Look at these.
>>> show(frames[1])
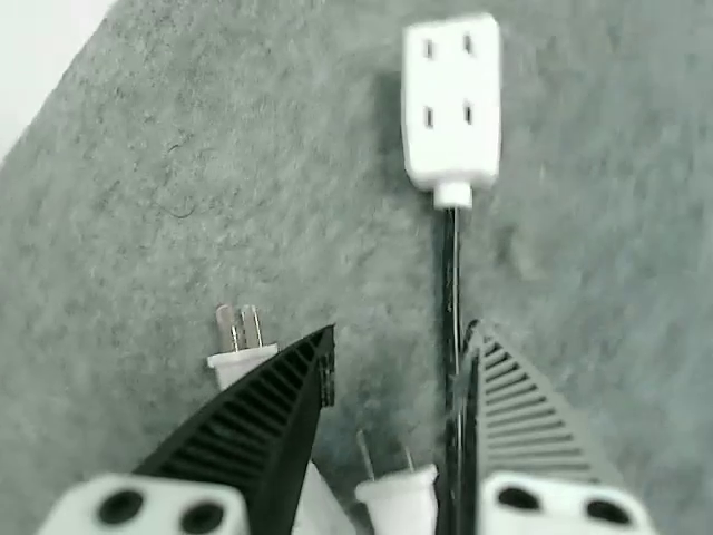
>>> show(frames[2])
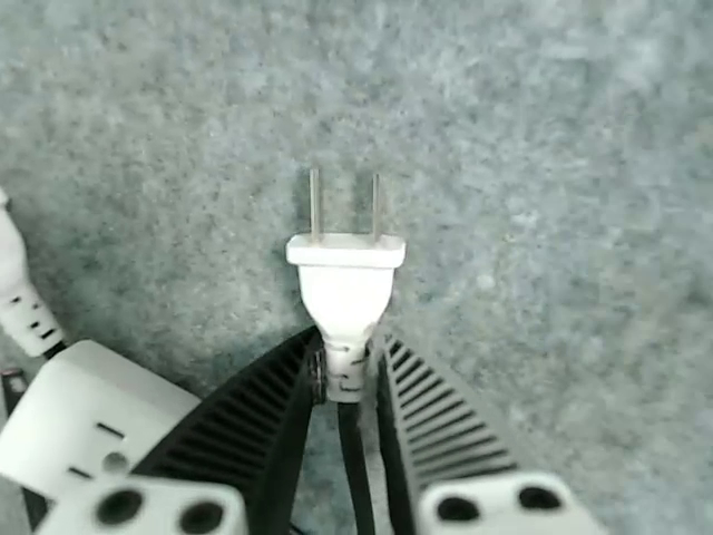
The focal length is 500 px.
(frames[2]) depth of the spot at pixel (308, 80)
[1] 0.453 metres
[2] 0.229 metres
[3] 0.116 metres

[3]

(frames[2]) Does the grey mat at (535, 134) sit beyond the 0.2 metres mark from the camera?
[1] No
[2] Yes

[1]

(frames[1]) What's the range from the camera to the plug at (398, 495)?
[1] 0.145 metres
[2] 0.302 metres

[1]

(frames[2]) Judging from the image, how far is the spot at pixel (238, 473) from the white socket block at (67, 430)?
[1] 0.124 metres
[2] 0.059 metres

[2]

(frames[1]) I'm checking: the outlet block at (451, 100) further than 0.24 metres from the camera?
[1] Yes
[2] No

[2]

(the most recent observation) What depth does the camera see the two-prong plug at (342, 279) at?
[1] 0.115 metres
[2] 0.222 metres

[1]

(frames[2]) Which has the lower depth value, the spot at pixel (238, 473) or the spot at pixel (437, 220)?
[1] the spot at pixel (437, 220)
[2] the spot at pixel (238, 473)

[2]

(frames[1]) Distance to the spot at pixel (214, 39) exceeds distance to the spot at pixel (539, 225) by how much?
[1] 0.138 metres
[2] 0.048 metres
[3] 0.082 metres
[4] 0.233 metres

[2]

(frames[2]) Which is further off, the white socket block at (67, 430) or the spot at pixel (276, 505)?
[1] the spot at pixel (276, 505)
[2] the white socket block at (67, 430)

[2]

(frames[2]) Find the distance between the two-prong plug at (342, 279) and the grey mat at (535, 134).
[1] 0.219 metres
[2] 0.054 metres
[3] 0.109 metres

[2]

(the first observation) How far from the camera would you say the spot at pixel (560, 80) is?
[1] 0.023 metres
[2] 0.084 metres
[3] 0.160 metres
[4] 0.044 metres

[3]

